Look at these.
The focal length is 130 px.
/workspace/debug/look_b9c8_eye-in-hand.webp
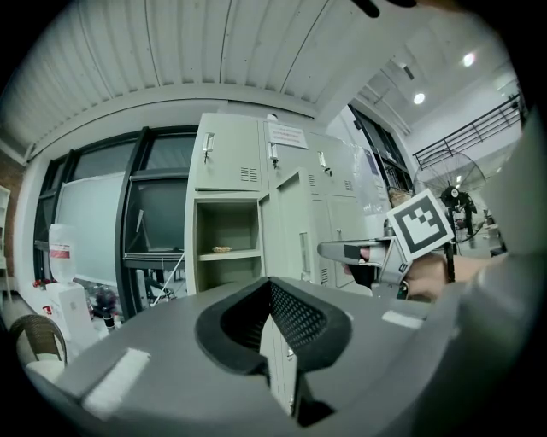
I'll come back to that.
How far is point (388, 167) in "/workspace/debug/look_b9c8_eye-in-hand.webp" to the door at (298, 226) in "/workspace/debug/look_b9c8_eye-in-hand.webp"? 385.2 cm
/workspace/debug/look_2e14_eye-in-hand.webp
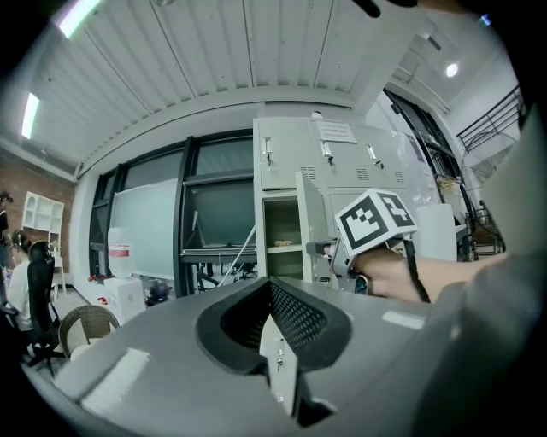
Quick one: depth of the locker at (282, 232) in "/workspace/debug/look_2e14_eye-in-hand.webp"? 83.0 cm
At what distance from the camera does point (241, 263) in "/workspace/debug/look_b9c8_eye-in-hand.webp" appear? 76.9 cm
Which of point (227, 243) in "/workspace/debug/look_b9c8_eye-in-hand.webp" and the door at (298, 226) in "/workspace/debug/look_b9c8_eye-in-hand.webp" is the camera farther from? point (227, 243) in "/workspace/debug/look_b9c8_eye-in-hand.webp"
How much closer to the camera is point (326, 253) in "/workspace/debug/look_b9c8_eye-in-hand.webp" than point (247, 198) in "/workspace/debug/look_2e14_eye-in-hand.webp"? 116.6 cm
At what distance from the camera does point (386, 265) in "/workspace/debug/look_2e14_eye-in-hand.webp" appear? 13.5 cm
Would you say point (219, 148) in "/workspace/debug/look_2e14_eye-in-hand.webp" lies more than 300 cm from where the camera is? no
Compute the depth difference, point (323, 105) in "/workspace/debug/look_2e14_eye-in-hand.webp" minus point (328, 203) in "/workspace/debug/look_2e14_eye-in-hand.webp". 69.5 cm
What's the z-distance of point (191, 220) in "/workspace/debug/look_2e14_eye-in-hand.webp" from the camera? 135.3 cm
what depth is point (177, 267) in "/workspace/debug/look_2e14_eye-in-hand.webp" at 110.5 cm
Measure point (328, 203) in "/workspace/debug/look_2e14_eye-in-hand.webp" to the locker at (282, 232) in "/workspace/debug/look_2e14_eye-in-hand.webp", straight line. 38.7 cm
